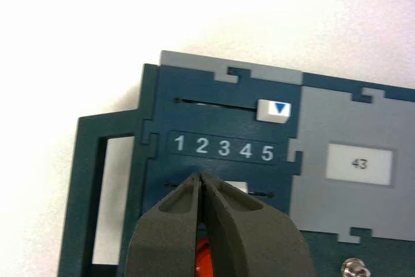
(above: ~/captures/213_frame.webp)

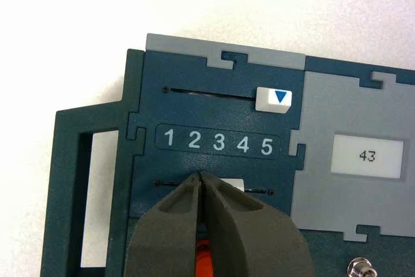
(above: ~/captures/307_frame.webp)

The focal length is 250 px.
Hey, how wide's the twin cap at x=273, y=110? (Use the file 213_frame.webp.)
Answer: Approximately 2.0 centimetres.
